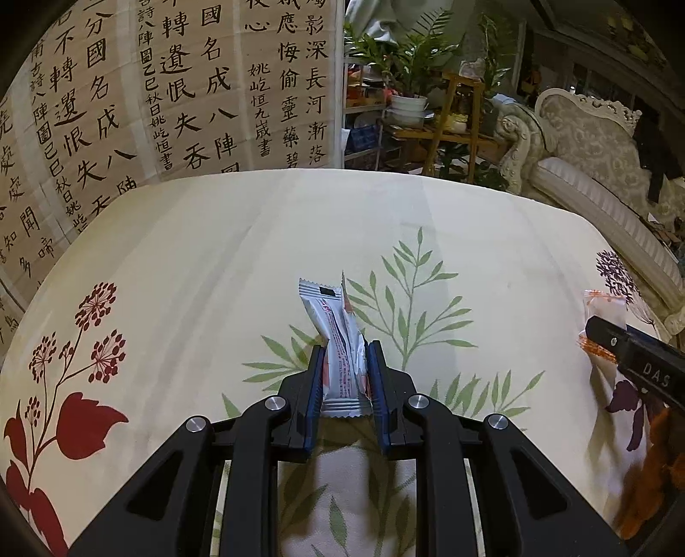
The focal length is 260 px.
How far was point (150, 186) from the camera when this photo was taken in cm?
29.2

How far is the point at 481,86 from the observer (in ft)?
2.404

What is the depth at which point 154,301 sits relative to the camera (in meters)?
0.156

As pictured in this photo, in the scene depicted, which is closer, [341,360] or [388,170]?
[341,360]

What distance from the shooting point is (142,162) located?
0.467m

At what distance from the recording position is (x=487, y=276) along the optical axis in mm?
182

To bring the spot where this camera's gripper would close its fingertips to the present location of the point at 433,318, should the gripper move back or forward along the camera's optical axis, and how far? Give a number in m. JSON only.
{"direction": "forward", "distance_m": 0.026}

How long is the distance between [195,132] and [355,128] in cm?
81.5

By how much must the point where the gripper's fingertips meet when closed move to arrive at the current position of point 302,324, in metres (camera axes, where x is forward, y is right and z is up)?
(0.020, -0.025, 0.013)

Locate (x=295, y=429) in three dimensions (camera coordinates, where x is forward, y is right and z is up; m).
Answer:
(0.067, -0.014, -0.041)

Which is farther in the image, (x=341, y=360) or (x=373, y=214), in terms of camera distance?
(x=373, y=214)

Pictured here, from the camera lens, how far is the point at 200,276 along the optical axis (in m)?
0.174

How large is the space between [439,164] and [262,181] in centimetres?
114.5

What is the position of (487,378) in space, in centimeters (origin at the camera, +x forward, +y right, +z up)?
(12.9, 8.1, -5.2)

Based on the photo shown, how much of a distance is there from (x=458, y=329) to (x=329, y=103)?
2.852 feet

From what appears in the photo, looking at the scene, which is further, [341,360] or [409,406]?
[341,360]

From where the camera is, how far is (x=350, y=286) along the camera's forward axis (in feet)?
0.563

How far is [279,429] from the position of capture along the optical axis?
0.222 ft

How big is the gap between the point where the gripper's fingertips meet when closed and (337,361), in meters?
0.017

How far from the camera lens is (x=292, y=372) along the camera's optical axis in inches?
5.13

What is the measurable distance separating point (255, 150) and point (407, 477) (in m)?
0.834

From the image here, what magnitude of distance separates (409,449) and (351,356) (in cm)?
5.8

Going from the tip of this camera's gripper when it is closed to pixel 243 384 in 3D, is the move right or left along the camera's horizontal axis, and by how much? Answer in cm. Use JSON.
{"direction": "left", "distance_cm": 5.3}

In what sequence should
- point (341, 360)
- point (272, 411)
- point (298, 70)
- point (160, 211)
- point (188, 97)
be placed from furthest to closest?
point (298, 70), point (188, 97), point (160, 211), point (341, 360), point (272, 411)

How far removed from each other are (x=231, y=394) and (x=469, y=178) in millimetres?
1330

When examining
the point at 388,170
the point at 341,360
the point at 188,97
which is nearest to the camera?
the point at 341,360

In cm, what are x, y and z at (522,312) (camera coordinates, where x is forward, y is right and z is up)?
(16.0, 12.9, -1.7)
